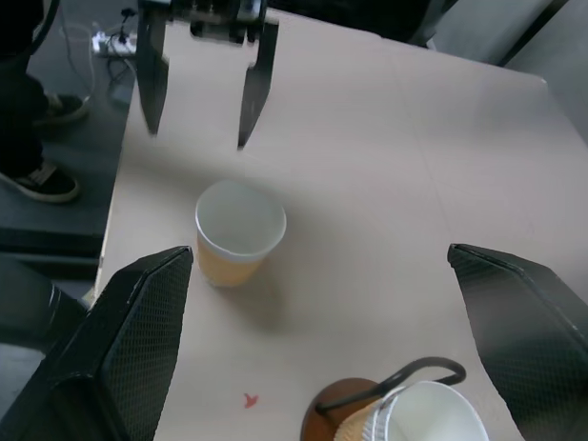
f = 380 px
Which is farther out, the spot at pixel (535, 283) or the spot at pixel (145, 35)?
=> The spot at pixel (145, 35).
Which one's further back, the spot at pixel (252, 301) or the spot at pixel (470, 268)?
=> The spot at pixel (252, 301).
Find the depth of the spot at pixel (178, 314). I need it in millimeters. A rough figure will do. Spell it out.
=> Ninety-one millimetres.
Of the two, the spot at pixel (147, 334) and the spot at pixel (211, 209), which one is farther back?
=> The spot at pixel (211, 209).
